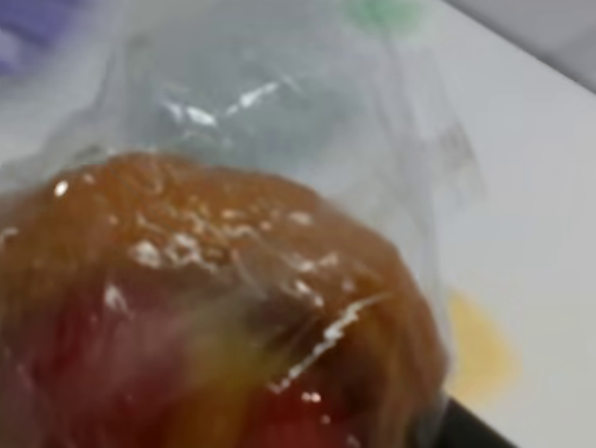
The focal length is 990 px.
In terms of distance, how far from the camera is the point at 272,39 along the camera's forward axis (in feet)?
1.411

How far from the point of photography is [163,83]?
1.359 ft

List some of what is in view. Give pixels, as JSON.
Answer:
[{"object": "bun", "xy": [163, 408]}]

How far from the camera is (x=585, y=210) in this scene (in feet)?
1.482

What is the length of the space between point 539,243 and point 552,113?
60 millimetres

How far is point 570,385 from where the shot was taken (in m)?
0.434

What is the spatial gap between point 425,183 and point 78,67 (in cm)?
15.6

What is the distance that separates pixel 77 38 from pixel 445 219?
175 mm

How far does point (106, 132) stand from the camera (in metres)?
0.405

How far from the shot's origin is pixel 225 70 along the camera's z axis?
16.55 inches

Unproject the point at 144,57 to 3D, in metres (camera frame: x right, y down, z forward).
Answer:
(-0.065, -0.070, 0.417)

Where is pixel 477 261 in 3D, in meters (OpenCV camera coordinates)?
(0.077, 0.016, 0.434)

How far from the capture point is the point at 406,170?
1.419 feet

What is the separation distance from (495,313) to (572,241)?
49 millimetres

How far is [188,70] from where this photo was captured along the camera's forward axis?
418 millimetres
